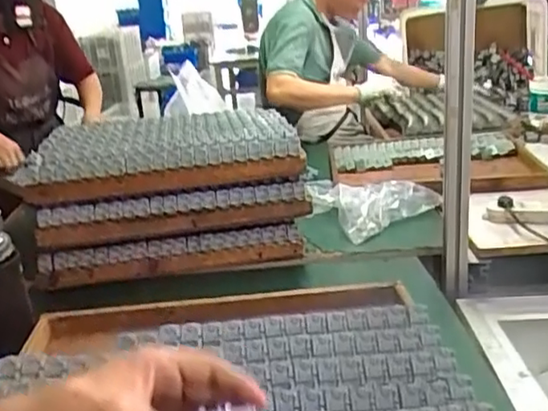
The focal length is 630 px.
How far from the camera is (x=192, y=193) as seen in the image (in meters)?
1.136

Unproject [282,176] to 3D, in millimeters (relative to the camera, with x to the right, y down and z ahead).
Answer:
(16, -53, 1147)

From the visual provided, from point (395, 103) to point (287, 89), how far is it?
0.376 meters

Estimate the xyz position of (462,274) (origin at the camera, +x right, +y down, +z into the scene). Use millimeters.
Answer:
(378, 139, 1254)

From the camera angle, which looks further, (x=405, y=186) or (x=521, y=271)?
(x=405, y=186)

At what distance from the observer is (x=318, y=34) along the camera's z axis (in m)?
1.860

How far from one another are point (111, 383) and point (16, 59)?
5.659 feet

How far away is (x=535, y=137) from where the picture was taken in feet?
5.724

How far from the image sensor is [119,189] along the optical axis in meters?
1.104

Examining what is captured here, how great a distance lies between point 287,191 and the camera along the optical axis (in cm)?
115.7

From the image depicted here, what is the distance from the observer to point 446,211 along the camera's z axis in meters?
1.302

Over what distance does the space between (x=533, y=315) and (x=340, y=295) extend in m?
0.428

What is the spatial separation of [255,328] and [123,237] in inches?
19.73

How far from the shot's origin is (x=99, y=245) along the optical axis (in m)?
1.147

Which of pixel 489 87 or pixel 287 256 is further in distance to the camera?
pixel 489 87

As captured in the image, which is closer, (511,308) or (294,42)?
(511,308)

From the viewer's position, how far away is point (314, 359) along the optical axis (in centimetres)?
65.6

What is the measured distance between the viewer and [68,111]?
2.178 m

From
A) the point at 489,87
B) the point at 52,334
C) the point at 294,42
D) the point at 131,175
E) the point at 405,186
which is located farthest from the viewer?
the point at 489,87

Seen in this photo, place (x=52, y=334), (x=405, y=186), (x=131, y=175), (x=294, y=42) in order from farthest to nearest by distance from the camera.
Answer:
(x=294, y=42), (x=405, y=186), (x=131, y=175), (x=52, y=334)

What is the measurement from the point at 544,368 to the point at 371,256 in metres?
0.375

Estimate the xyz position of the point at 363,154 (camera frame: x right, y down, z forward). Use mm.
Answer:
(244, -138, 1704)

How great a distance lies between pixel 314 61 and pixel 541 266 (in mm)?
952
